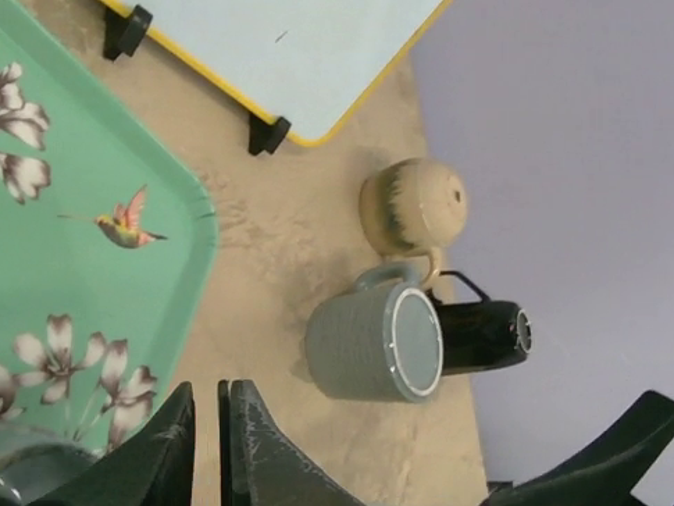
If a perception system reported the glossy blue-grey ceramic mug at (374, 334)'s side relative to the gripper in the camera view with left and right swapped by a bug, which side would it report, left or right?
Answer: left
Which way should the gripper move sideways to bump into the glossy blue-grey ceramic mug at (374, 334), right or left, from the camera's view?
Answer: right
